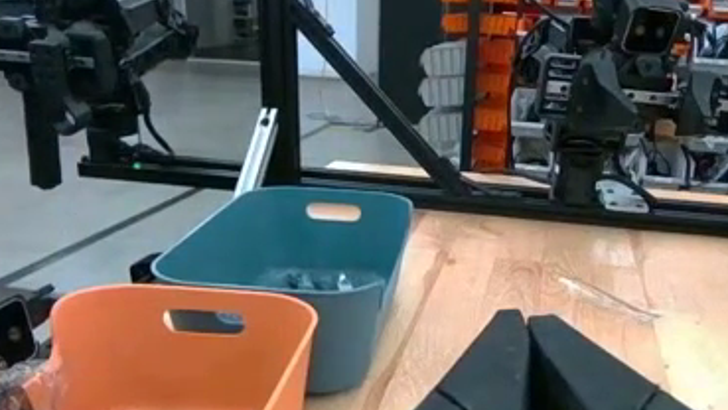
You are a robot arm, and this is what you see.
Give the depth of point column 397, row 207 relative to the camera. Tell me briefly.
Roughly 55.2 centimetres from the viewpoint.
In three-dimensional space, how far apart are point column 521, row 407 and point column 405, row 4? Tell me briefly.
Best guess: 441.3 centimetres.
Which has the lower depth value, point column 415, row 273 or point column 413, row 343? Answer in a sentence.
That would be point column 413, row 343.
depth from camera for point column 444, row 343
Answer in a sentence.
I'd estimate 46.8 centimetres.
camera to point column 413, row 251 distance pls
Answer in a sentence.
The depth is 64.4 centimetres.
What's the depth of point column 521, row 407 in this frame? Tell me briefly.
About 6.8 centimetres from the camera.
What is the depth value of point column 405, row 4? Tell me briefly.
426.3 centimetres.
